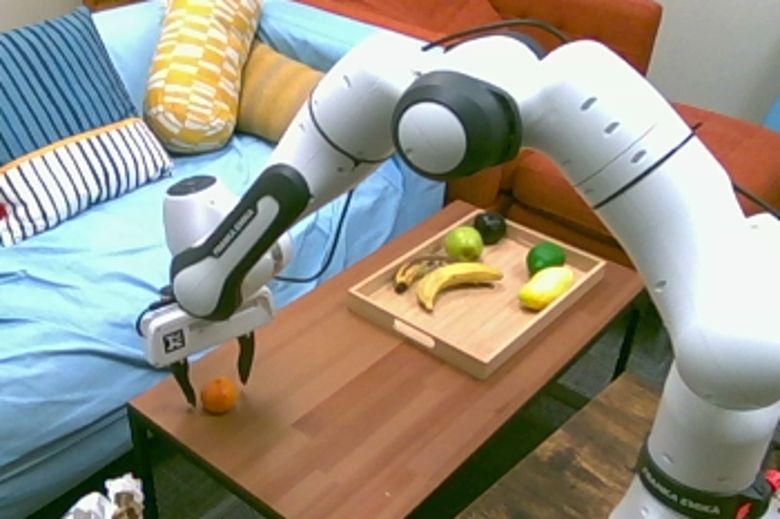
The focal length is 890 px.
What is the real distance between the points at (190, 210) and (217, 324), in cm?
19.8
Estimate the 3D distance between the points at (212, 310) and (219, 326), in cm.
19.8
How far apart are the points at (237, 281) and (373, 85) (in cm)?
29.0
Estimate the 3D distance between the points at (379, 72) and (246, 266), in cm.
27.7
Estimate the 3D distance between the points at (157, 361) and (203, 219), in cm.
22.5
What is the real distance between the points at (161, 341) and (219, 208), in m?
0.216
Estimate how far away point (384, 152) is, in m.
0.951
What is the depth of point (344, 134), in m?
0.932
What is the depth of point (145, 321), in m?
1.217
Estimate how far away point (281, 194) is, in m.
0.972
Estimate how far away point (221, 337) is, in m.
1.282
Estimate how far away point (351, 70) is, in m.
0.911
